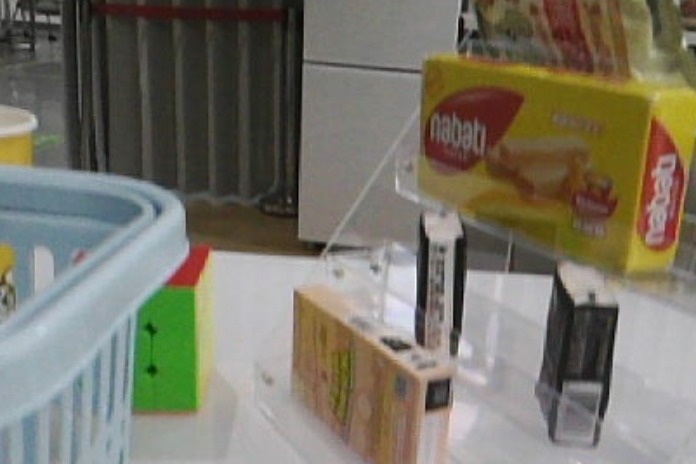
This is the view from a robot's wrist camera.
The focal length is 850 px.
**Question:** Tell me how wide the yellow wafer box seen at (575, 160) is.
**Answer:** approximately 94 millimeters

**Question:** Give the depth of the yellow wafer box seen at (575, 160) relative to the camera.
**Answer:** approximately 458 millimeters

**Question:** Say the depth of the tan box seen at (361, 374).
**Answer:** approximately 505 millimeters

